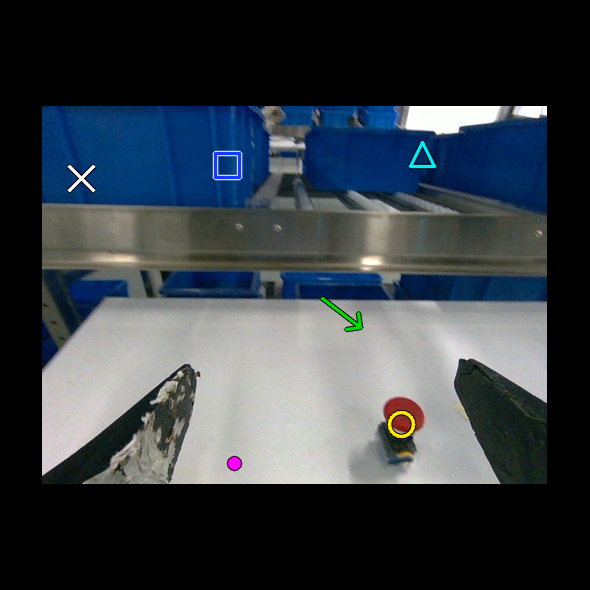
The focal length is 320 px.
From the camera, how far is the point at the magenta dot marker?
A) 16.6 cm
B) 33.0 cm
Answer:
B
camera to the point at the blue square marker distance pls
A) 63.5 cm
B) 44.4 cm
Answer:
B
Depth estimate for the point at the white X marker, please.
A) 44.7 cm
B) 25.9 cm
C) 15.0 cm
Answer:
A
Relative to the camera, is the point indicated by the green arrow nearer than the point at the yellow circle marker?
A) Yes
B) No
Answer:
B
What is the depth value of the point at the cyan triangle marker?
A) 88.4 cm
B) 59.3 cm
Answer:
A
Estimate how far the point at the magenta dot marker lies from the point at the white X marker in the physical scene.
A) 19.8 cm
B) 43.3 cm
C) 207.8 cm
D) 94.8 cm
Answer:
B
